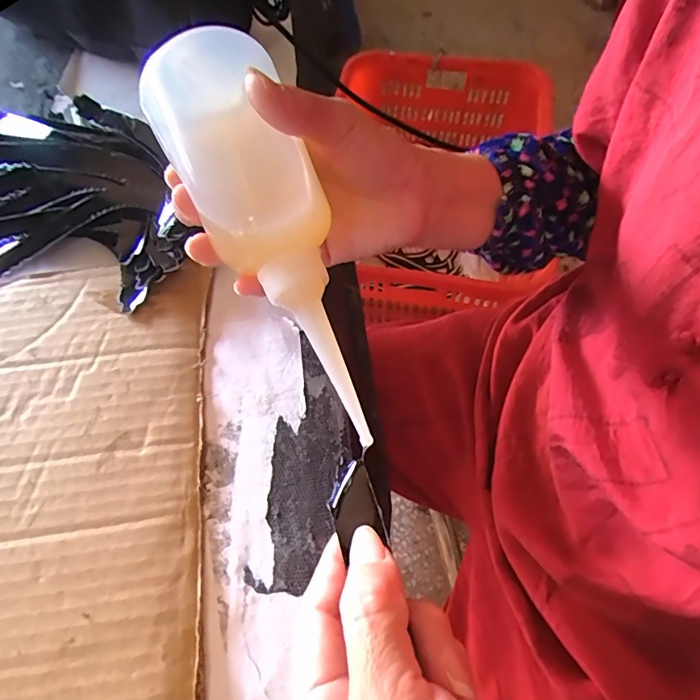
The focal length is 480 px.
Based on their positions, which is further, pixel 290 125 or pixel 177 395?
pixel 177 395

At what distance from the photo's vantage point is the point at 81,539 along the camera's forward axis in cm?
23.4

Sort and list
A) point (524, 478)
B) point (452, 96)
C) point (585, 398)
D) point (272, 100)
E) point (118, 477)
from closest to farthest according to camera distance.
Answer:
point (272, 100) → point (118, 477) → point (585, 398) → point (524, 478) → point (452, 96)

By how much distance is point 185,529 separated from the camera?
0.782ft

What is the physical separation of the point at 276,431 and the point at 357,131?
161mm

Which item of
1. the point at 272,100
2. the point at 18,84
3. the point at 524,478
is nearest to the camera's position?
the point at 272,100

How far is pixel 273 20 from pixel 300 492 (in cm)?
43.8

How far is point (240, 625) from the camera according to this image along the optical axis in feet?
0.729

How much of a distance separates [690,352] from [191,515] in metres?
0.261

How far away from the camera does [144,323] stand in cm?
30.0

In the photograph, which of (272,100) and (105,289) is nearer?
(272,100)

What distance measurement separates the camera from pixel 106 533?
9.27 inches

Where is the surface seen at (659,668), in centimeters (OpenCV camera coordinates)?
(18.4, 18.9, 28.7)

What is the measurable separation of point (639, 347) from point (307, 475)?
200 mm

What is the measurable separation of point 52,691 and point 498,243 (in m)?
0.326

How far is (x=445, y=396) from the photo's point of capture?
0.443 m

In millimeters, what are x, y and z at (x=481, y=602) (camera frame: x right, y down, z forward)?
(104, 201, 385)

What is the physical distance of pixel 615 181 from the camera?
29.5 centimetres

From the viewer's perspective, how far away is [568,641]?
0.308 metres

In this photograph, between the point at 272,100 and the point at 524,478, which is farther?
the point at 524,478

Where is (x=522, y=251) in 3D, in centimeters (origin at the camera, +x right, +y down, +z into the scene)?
(11.6, -6.6, 32.4)

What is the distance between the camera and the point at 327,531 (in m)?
0.244

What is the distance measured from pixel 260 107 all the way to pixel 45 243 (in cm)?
22.0
